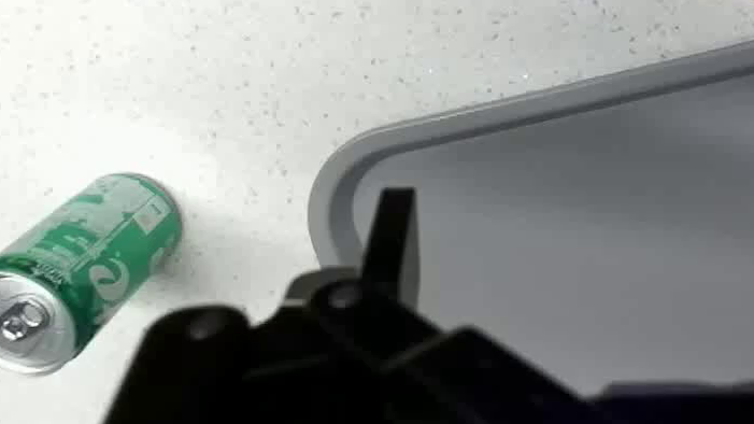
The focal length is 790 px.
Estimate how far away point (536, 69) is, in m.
0.386
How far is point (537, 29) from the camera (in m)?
0.379
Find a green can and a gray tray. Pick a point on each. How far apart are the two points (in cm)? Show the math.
Green can: at (56, 284), depth: about 33.7 cm
Gray tray: at (629, 193), depth: about 40.3 cm
Gap across the image: about 26.1 cm
Depth gap = 40.3 - 33.7 = 6.6 cm
Straight-line distance = sqrt(gap across the image^2 + depth gap^2) = sqrt(26.1^2 + 6.6^2) = 26.9 cm
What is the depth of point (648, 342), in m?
0.435
